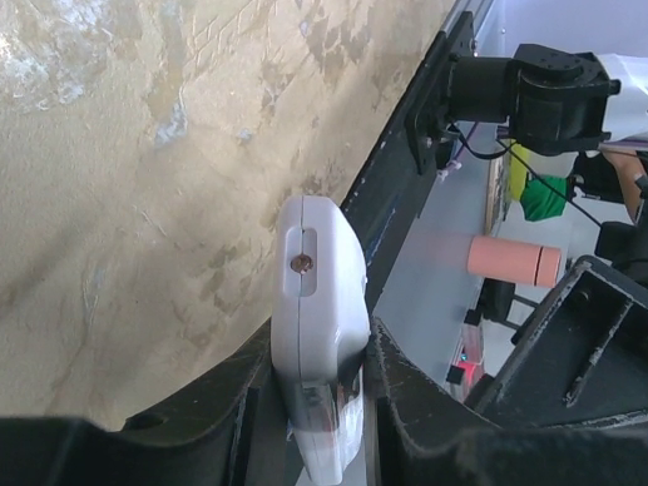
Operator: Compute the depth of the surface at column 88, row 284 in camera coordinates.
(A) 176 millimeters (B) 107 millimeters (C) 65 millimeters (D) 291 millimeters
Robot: (A) 176 millimeters
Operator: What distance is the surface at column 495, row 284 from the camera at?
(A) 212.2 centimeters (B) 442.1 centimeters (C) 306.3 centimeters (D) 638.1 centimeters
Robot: (A) 212.2 centimeters
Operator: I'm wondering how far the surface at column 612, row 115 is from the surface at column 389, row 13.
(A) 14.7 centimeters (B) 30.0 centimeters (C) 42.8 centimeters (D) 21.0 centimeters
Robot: (D) 21.0 centimeters
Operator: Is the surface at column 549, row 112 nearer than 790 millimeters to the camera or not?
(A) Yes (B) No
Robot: (A) Yes
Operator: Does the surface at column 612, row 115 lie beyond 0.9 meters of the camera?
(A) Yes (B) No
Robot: (B) No
